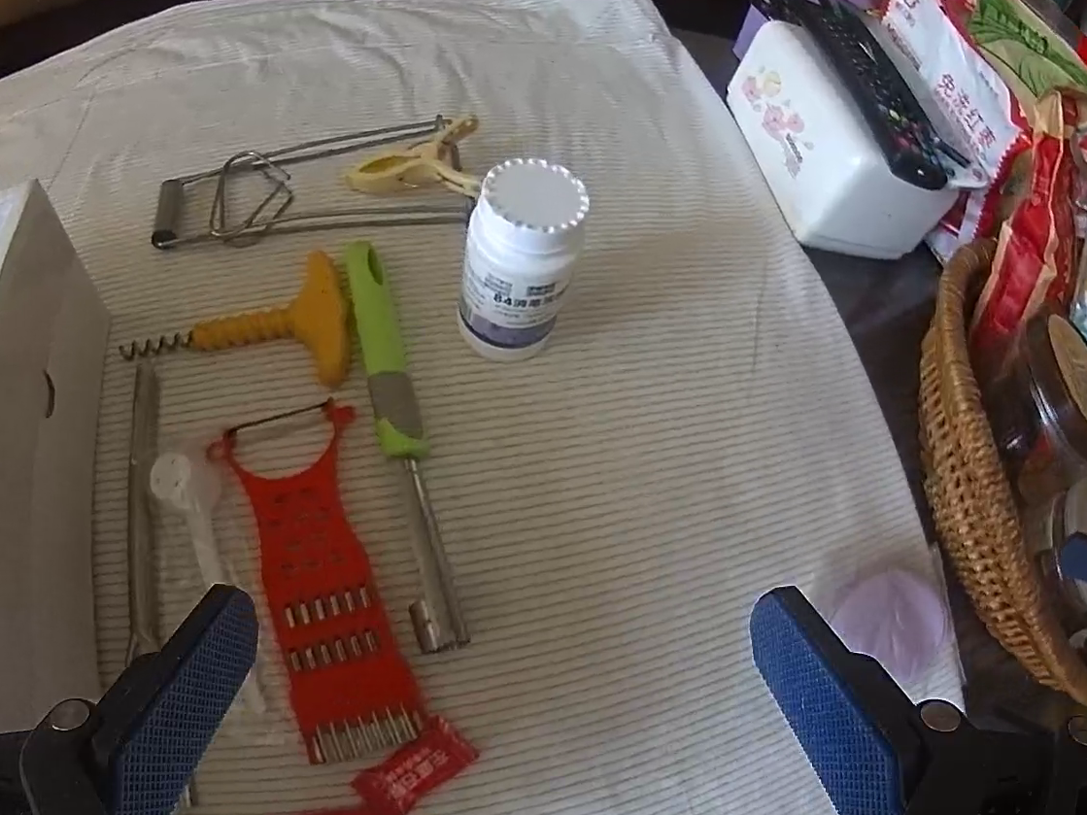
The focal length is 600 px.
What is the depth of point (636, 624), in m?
0.25
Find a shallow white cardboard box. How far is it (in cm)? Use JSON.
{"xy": [9, 539], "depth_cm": 15.1}
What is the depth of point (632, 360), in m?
0.30
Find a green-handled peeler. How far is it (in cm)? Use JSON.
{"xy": [397, 417], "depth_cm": 25.1}
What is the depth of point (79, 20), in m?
0.65
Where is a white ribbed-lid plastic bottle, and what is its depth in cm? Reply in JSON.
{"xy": [526, 223], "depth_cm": 21.4}
